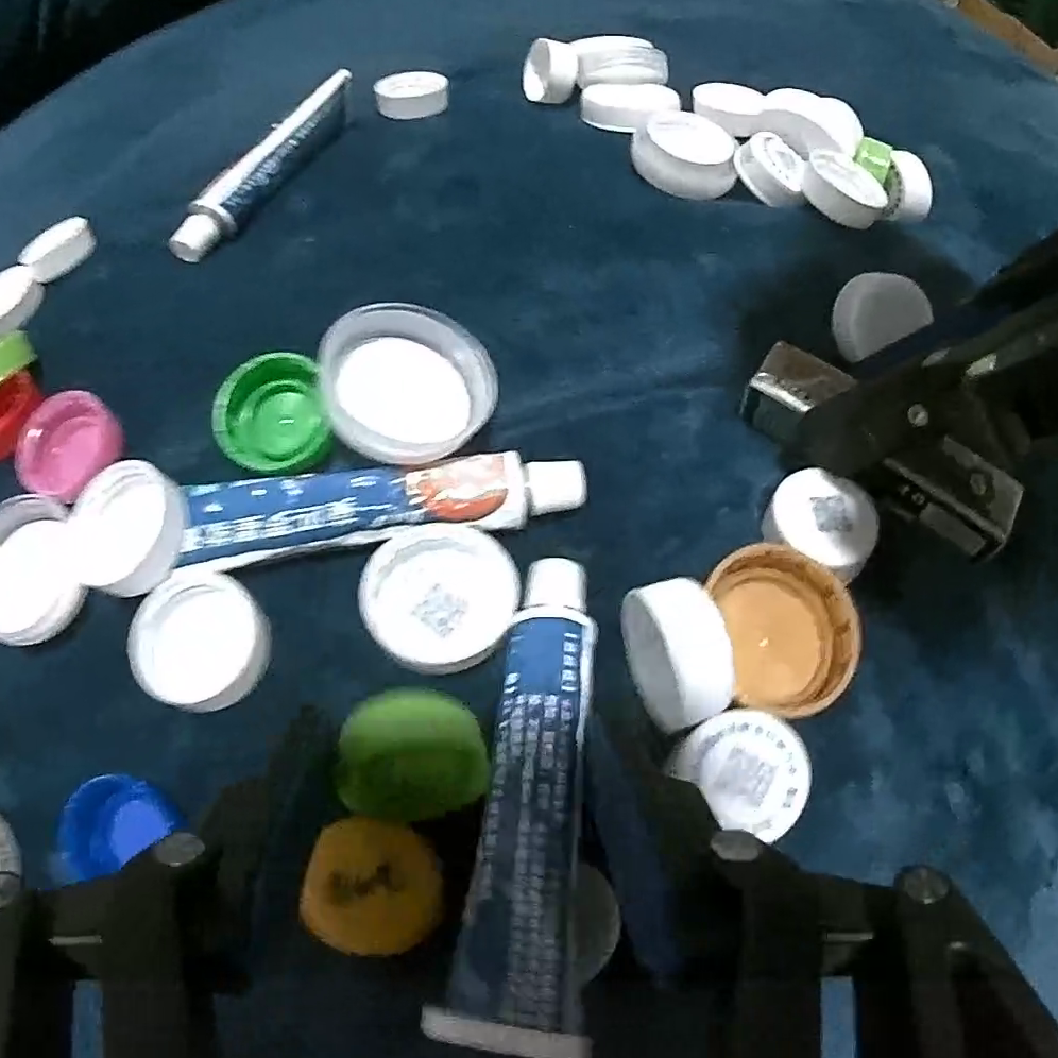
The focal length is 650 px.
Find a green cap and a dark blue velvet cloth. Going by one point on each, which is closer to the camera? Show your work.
Green cap: pixel (411, 755), depth ≈ 12.7 cm
Dark blue velvet cloth: pixel (576, 275), depth ≈ 18.2 cm
Compare the depths: 12.7 < 18.2
Closer to the camera: green cap
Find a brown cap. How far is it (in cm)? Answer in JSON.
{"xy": [783, 644], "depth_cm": 13.6}
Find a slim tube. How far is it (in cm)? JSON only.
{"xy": [268, 166], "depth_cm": 20.1}
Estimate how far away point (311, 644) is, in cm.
14.8
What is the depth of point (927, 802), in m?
0.120
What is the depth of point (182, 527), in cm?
14.8
